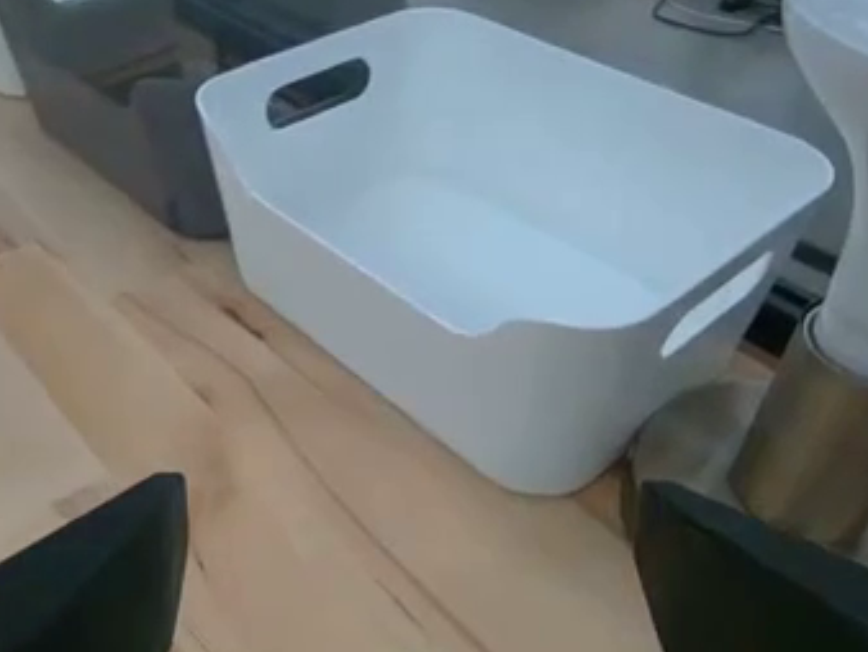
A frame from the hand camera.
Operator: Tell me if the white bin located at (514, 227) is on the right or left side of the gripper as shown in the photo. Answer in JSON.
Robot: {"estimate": "right"}
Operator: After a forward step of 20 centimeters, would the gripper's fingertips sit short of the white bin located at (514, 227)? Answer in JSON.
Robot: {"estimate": true}
